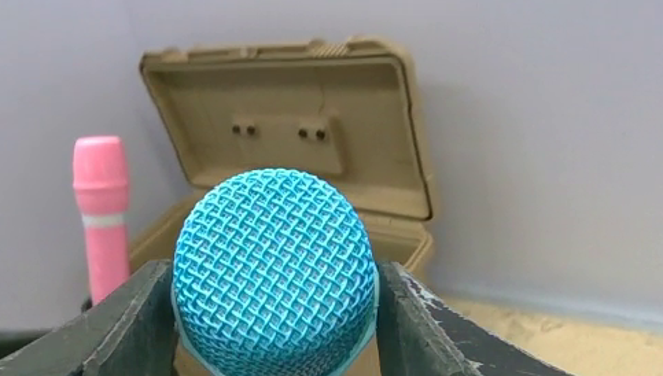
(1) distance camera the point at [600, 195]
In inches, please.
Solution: ~28.2 inches.
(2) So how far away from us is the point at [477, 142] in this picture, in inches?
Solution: ~29.4 inches.
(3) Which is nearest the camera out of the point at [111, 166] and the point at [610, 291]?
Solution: The point at [111, 166].
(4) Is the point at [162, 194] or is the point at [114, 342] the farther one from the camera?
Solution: The point at [162, 194].
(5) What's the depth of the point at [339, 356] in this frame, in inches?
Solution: ~4.8 inches.
